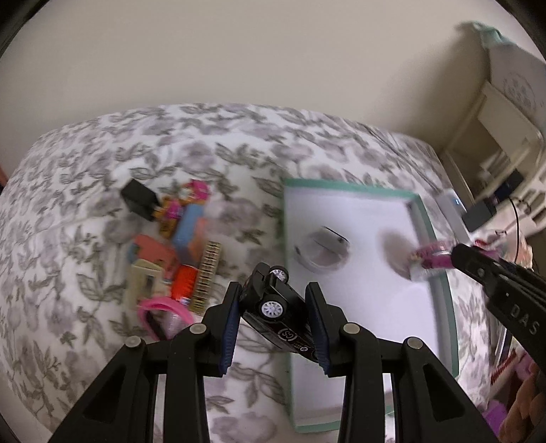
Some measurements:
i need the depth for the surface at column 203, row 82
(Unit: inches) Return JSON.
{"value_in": 15.3}
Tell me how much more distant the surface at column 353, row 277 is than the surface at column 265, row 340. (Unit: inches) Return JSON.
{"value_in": 1.7}
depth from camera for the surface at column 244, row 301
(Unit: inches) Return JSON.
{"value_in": 3.9}
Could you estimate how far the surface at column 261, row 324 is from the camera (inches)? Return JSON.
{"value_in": 3.9}
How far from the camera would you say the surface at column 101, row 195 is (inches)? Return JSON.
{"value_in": 10.6}
